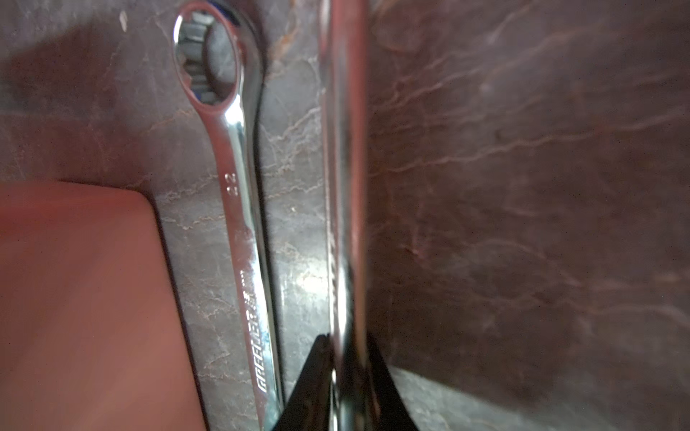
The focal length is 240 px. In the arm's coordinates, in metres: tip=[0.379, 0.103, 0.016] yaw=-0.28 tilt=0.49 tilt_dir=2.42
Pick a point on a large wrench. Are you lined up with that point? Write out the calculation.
Large wrench: pixel (224, 102)
Spot straight below the gripper: (342, 349)
Offset right in the image: about -0.043 m
Offset up in the image: about 0.087 m
Image right, in the arm's axes = (cos(yaw), sin(yaw)) = (cos(-0.28), sin(-0.28)) = (0.961, -0.276)
Image up, in the arm's axes = (-sin(yaw), cos(yaw)) = (0.276, 0.961)
Move = offset right * image right + offset up * image up = -0.043 * (0.961, -0.276) + 0.087 * (0.276, 0.961) = (-0.017, 0.095) m
Target = tip + move = (0.379, 0.103) + (-0.017, 0.095) = (0.362, 0.198) m
Length of the move = sqrt((-0.017)^2 + 0.095^2) = 0.097 m
Lined up (within 0.02 m)? 0.097 >= 0.02, so no
